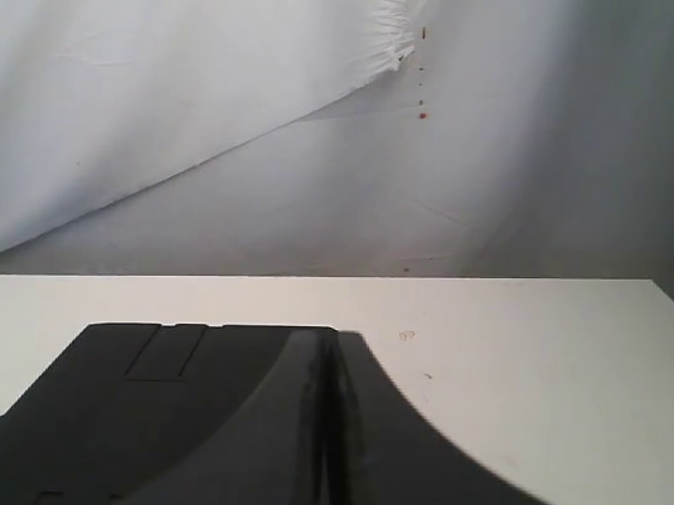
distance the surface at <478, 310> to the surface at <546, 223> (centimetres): 36.0
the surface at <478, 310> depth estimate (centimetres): 63.3
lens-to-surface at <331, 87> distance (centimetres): 85.9
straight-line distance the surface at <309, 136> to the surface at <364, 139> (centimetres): 8.0
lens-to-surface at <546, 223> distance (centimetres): 93.5
